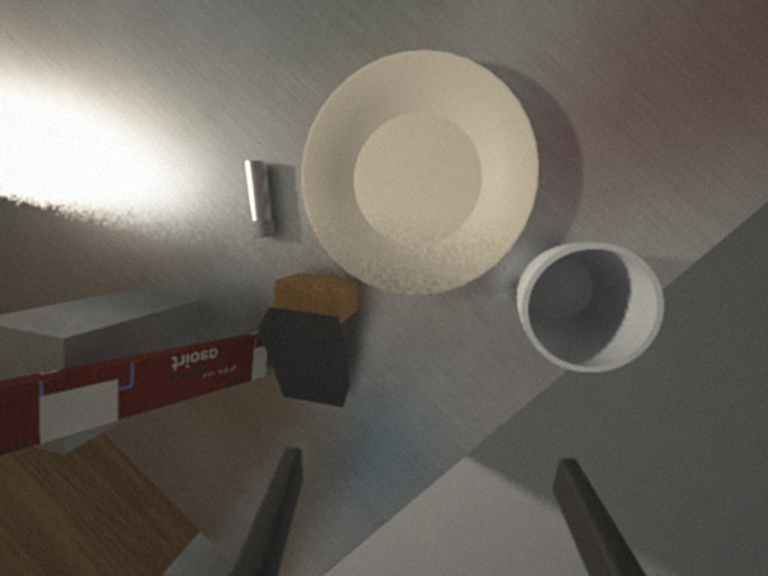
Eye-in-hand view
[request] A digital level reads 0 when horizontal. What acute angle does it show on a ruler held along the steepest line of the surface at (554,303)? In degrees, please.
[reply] 0°
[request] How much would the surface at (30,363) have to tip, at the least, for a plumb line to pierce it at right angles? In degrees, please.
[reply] 0°
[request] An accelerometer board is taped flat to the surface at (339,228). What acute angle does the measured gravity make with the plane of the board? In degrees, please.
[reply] 63°
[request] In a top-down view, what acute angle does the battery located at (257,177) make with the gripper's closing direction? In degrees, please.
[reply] 84°
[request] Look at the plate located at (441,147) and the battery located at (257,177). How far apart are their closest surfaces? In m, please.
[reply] 0.04 m
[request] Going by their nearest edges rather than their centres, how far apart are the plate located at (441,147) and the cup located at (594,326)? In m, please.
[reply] 0.02 m
